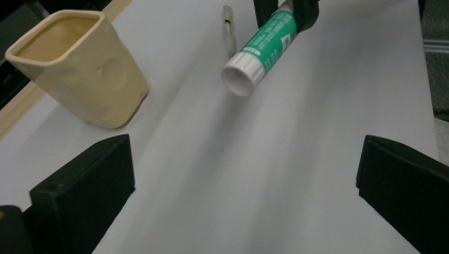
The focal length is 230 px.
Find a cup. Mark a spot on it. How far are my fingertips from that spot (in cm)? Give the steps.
Where the fingertips would meet: at (245, 140), depth ≈ 11.2 cm
Cup: at (70, 55), depth ≈ 20.0 cm
Ahead = object depth - fingertip depth = 20.0 - 11.2 = 8.8 cm
Right of the fingertips ≈ -14.5 cm
Down from the fingertips ≈ -6.9 cm
Straight-line distance = √(ahead² + right² + down²) = √(8.8² + (-14.5)² + (-6.9)²) = 18.3 cm
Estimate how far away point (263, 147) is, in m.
0.237
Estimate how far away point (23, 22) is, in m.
1.375
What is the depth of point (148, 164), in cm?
25.1
